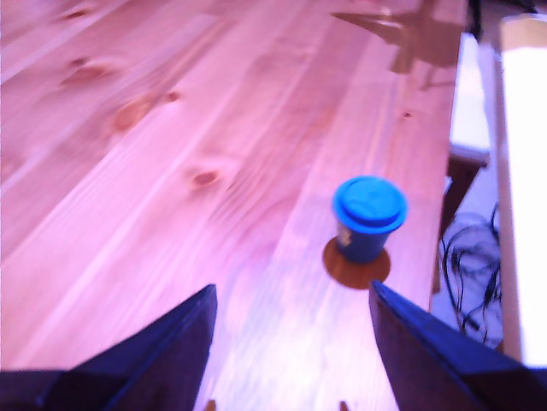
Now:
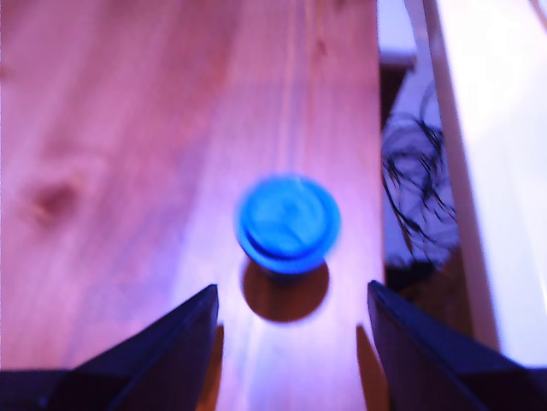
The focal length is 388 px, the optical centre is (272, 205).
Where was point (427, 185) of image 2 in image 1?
[491, 288]
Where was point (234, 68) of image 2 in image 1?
[339, 120]
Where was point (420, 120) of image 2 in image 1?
[490, 223]
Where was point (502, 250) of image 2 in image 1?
[533, 269]
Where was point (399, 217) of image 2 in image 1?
[457, 314]
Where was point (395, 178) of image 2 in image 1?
[458, 274]
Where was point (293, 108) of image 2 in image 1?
[379, 151]
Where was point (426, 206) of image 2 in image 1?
[487, 308]
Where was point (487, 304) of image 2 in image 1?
[515, 305]
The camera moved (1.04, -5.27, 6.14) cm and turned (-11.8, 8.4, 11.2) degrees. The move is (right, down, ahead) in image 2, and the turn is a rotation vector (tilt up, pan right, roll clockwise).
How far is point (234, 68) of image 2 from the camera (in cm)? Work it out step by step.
Match in image 1: (339, 120)
Lens distortion: small
Without the rotation = (339, 120) rotated by (11.8, -8.4, -11.2) degrees = (257, 26)
Disparity in y = 26 - 68 = -42 px
Pixels from centre = 26 - 205 = -179 px
Depth = (focal length * move down - pixels from centre * move ahead) / disparity = (388 * (-5.27) - (-179) * 6.14) / (-42) = (-2044.76 - (-1099.06)) / (-42) = -945.7 / (-42) = 22.5 cm
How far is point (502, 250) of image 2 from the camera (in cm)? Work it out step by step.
Match in image 1: (533, 269)
Lens distortion: small
Without the rotation = (533, 269) rotated by (11.8, -8.4, -11.2) degrees = (457, 145)
Disparity in y = 145 - 250 = -105 px
Pixels from centre = 145 - 205 = -60 px
Depth = (focal length * move down - pixels from centre * move ahead) / disparity = (388 * (-5.27) - (-60) * 6.14) / (-105) = (-2044.76 - (-368.4)) / (-105) = -1676.36 / (-105) = 16.0 cm
